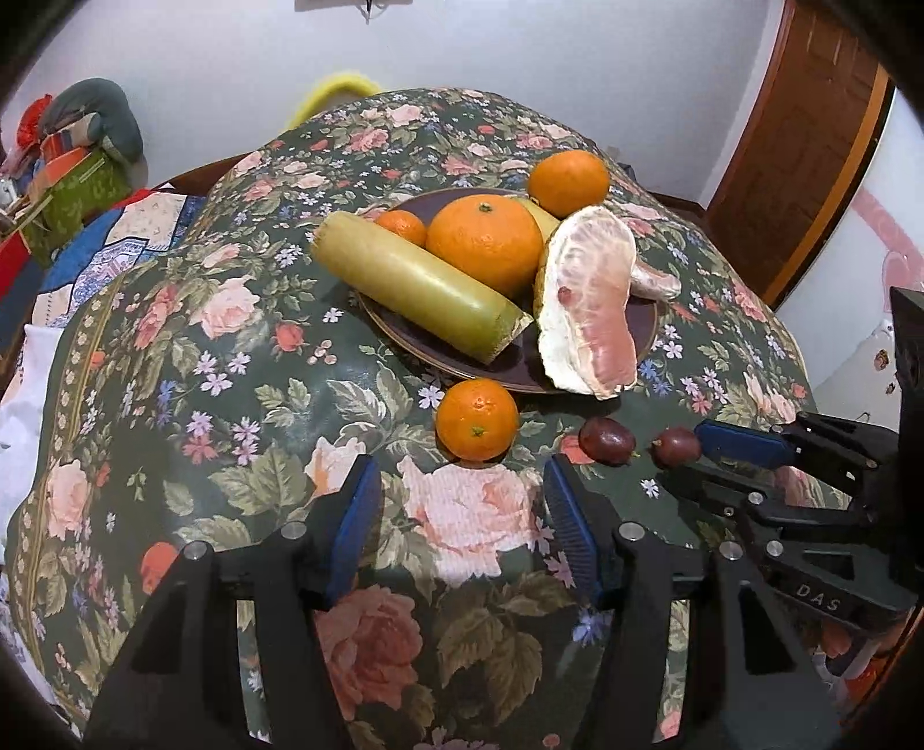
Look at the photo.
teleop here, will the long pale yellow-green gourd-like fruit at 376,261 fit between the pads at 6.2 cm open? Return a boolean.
true
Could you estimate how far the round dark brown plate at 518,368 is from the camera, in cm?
17.1 cm
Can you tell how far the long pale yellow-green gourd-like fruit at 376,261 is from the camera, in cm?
15.5 cm
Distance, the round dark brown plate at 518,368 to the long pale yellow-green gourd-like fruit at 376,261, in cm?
8.4 cm
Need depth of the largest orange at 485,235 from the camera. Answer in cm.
16.7 cm
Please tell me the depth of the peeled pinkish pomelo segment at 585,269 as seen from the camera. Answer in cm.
16.4 cm
